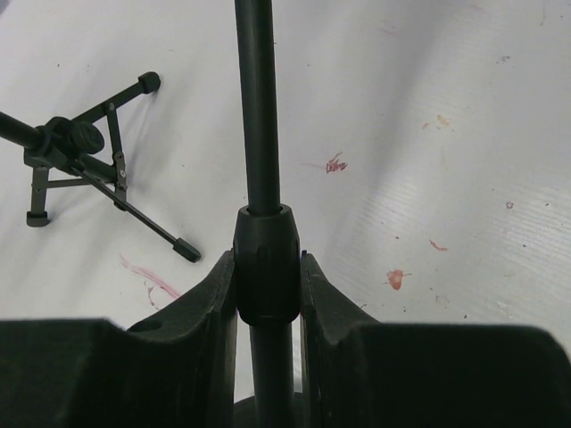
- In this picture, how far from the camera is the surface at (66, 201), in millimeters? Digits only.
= 327
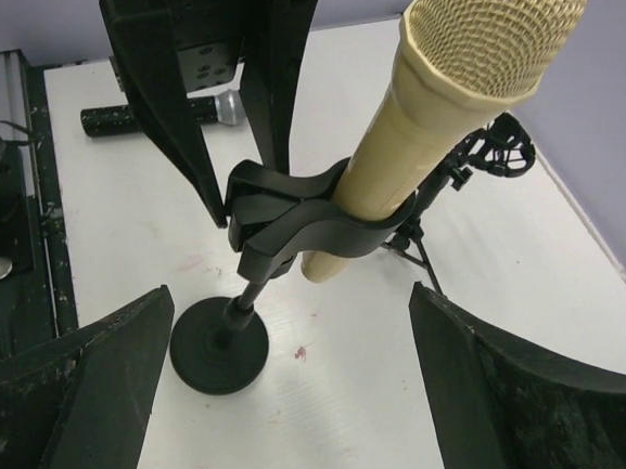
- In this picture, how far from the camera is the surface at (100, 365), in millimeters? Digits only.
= 96
